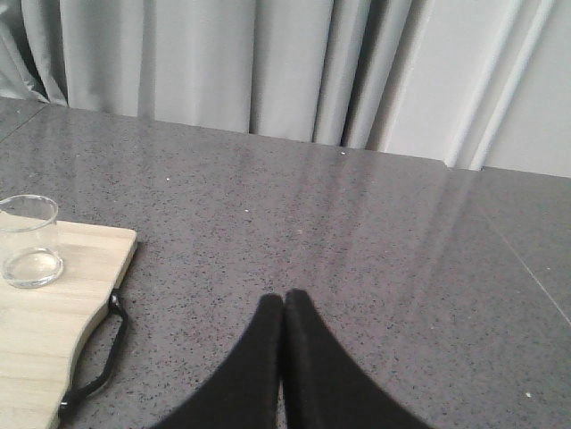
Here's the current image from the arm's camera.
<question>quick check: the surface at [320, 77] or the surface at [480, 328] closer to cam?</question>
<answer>The surface at [480, 328]</answer>
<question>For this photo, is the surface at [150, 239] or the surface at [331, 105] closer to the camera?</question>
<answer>The surface at [150, 239]</answer>
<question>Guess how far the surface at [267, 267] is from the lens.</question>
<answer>Approx. 17.8in</answer>
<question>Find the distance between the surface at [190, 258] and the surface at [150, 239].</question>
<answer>Approx. 2.0in</answer>
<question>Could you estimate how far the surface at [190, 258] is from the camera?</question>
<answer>Approx. 17.5in</answer>
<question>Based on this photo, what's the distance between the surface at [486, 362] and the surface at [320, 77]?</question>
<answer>Approx. 18.9in</answer>
